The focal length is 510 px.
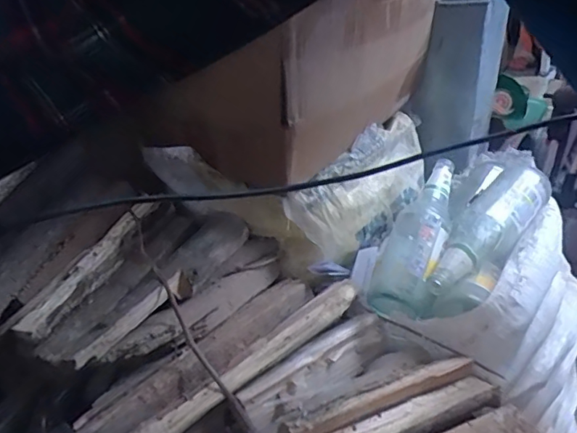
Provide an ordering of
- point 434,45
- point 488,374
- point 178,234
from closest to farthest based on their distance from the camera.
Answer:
point 488,374 → point 178,234 → point 434,45

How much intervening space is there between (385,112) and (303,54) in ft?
0.818

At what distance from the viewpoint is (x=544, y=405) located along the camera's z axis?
68.5 centimetres

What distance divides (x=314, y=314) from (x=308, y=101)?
0.244 m

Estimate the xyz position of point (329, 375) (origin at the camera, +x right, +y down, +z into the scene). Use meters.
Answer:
(0.046, 0.178, 0.570)

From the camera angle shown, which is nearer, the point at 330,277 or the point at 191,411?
the point at 191,411

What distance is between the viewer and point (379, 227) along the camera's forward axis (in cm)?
72.3

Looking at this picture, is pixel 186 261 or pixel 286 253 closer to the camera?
pixel 186 261

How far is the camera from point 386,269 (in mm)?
662

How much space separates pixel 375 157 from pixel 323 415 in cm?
38.1

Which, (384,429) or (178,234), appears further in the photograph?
(178,234)

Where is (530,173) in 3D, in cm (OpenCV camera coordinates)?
(32.6, -5.8, 68.6)

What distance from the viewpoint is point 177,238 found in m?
0.632

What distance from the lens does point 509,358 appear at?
0.576 meters

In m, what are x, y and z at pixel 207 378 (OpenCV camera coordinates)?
(-0.085, 0.170, 0.531)

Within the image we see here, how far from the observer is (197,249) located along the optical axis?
59.5 cm

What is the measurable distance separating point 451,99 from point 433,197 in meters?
0.332

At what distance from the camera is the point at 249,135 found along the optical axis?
0.590 m

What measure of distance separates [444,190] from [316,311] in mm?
246

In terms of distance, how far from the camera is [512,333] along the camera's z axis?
576 millimetres

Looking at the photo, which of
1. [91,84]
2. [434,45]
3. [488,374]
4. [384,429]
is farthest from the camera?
[434,45]

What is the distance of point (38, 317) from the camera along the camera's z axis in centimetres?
51.2

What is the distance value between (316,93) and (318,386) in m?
0.325
